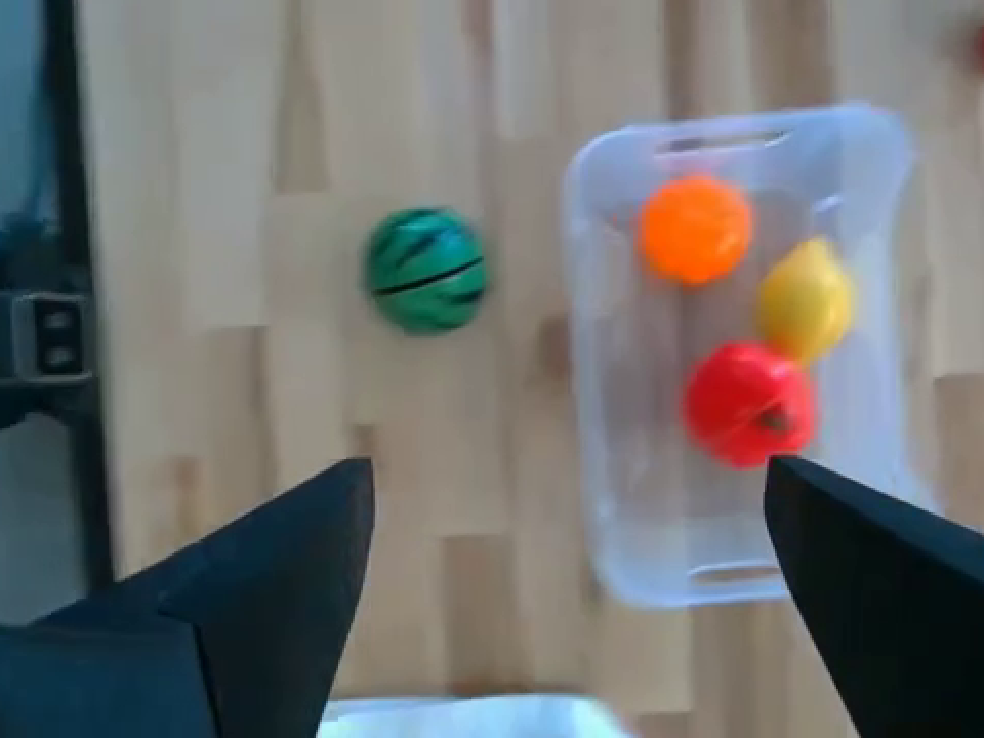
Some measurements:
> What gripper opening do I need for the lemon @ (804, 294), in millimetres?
About 46 millimetres.
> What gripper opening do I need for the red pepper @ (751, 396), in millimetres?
About 60 millimetres.
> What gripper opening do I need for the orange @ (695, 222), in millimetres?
About 52 millimetres.
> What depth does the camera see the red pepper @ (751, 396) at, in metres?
About 0.308 metres.
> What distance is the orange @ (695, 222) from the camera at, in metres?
About 0.311 metres.
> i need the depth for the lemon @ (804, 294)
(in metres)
About 0.306 metres.
